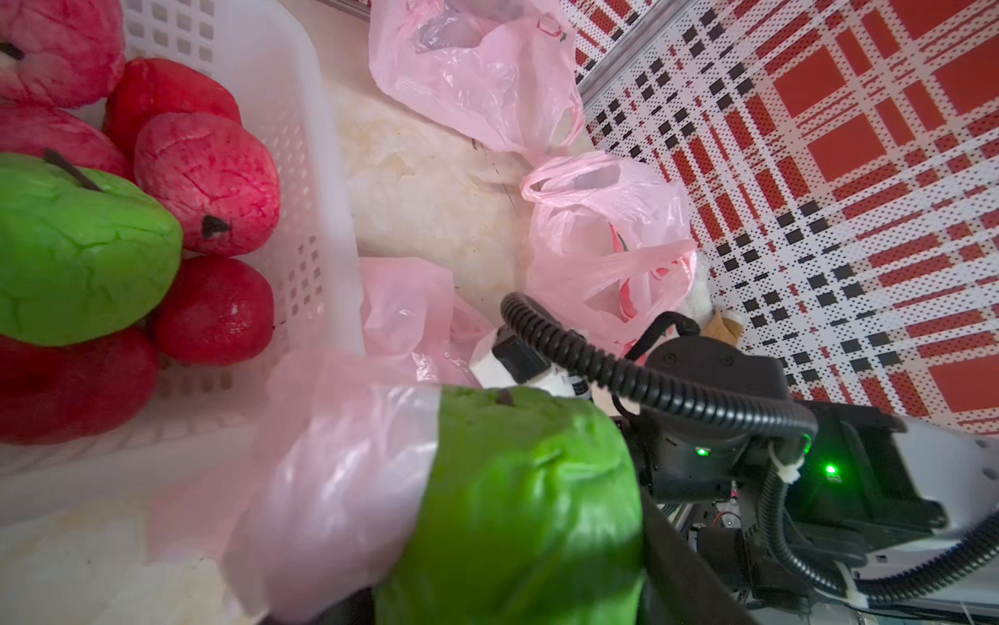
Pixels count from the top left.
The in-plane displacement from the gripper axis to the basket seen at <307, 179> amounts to 12 cm to the left and 6 cm up.
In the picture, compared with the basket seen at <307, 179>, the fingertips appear lower.
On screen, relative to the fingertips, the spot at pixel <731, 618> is lower.
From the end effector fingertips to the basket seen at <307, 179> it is 21 cm.
